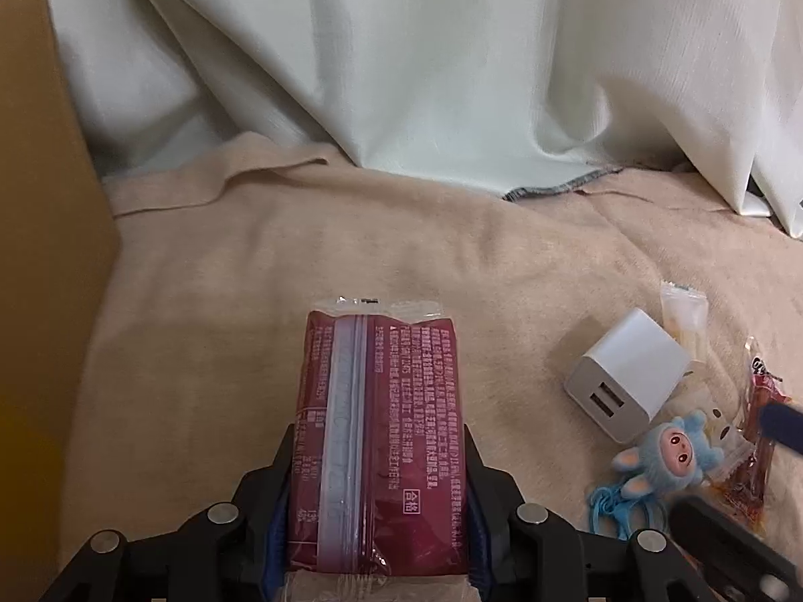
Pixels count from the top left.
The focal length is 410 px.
Relative to the camera, the white charger sits at a depth of 13.5 centimeters.
For the red snack packet @ column 379, row 467, the width is 3.9 centimeters.
The Euclidean distance from the red snack packet @ column 379, row 467 to the white charger @ column 632, row 371 measures 10.8 centimeters.
